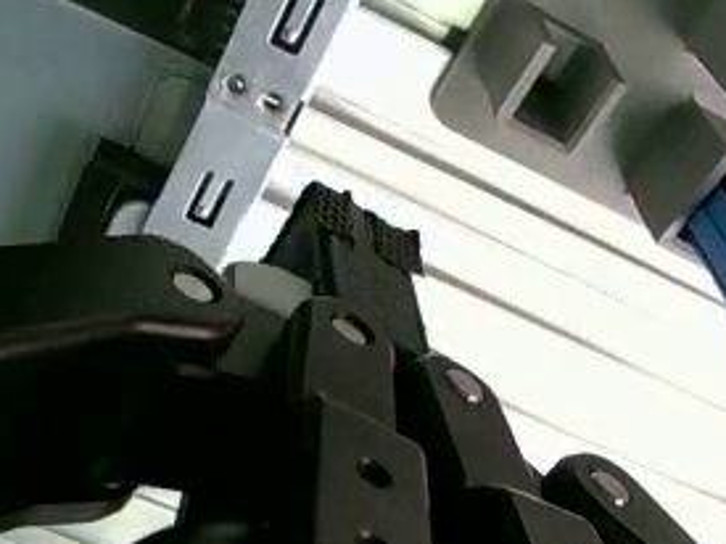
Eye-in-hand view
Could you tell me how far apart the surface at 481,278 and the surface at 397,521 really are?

As the crow flies, the surface at 481,278 to the surface at 397,521 is 0.322 m.

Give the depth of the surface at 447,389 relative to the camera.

Relative to the camera, the surface at 447,389 sits at a depth of 0.124 m.

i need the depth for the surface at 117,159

The range from the camera to the surface at 117,159 is 0.200 m.

